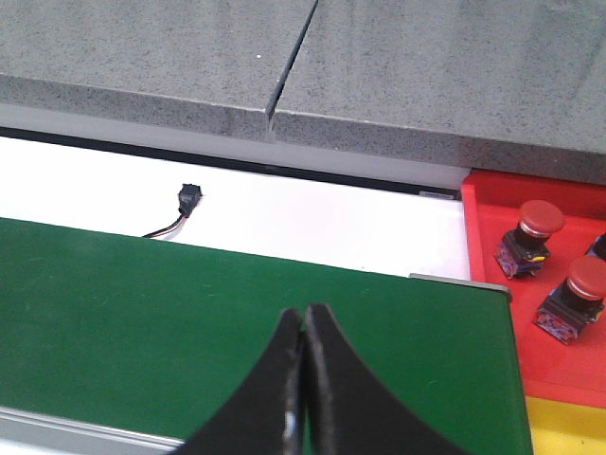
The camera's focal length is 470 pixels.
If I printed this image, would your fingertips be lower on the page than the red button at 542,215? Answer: yes
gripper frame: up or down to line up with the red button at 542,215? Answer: down
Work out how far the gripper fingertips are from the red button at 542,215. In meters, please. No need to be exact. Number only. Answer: 0.36
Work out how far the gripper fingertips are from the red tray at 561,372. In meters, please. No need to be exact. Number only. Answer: 0.36
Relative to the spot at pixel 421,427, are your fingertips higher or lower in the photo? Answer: higher
